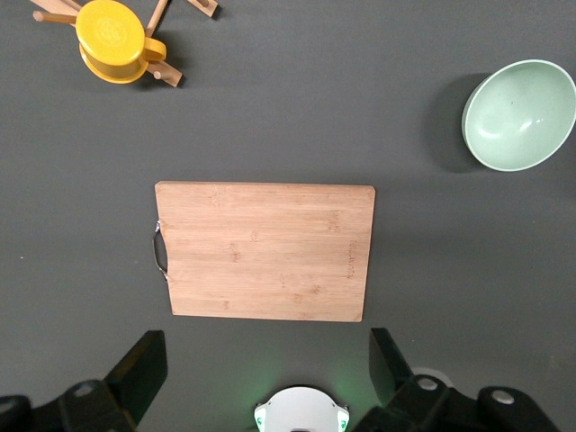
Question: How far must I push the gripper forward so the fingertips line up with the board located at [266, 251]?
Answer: 0.391 m.

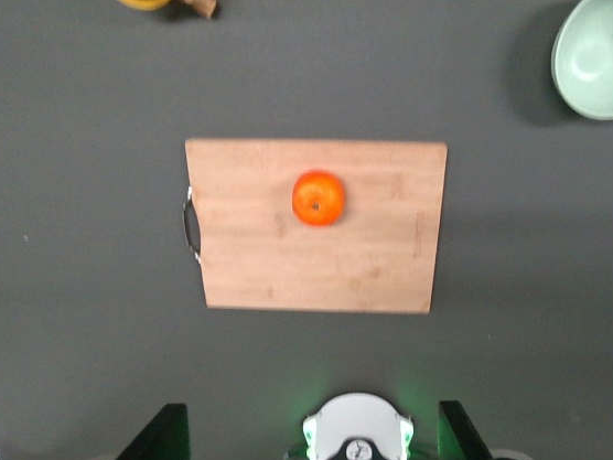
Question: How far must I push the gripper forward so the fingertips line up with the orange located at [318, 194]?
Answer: 0.355 m.

